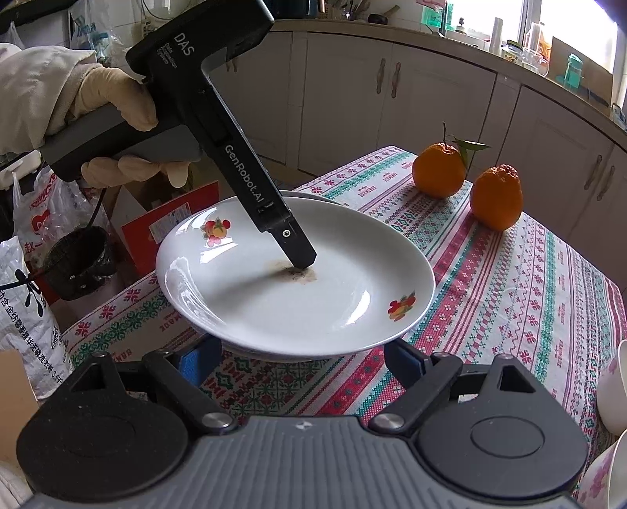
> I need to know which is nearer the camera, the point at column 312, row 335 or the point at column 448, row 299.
the point at column 312, row 335
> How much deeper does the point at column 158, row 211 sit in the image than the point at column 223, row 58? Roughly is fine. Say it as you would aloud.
fifty-two centimetres
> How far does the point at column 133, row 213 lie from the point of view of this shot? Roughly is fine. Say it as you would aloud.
seventy-four centimetres
